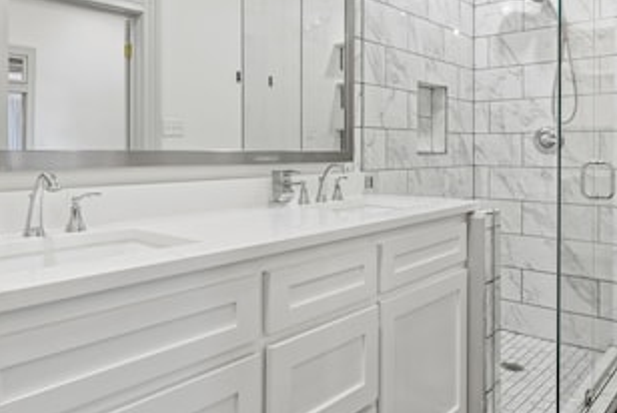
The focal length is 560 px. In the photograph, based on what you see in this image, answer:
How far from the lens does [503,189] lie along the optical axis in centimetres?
328

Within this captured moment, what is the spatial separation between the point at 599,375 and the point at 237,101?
1.95 metres

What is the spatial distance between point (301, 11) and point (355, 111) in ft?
1.66

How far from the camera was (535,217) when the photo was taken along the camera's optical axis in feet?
10.4

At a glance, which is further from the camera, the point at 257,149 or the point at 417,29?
the point at 417,29

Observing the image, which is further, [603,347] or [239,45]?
[603,347]

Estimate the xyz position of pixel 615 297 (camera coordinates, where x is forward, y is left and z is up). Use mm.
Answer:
(2820, -1504, -434)

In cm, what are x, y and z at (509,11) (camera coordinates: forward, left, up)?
(318, -117, 114)

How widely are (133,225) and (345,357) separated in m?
0.66

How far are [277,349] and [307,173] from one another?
107cm

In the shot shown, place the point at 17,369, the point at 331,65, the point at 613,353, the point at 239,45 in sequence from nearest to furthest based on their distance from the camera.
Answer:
the point at 17,369
the point at 239,45
the point at 331,65
the point at 613,353

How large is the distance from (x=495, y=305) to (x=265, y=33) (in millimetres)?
1347

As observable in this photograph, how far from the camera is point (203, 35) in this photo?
1764 mm

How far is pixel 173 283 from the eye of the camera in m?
1.05

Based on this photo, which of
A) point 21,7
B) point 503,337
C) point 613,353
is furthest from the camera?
point 503,337

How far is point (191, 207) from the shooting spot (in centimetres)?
176

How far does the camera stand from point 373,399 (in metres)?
1.60

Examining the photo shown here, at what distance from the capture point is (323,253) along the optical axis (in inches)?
55.0

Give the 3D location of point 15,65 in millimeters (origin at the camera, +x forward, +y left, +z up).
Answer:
(1328, 716, 347)

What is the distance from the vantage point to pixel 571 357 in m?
2.22

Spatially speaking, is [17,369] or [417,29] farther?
[417,29]

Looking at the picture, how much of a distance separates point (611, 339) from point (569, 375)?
73cm

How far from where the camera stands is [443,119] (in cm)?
308
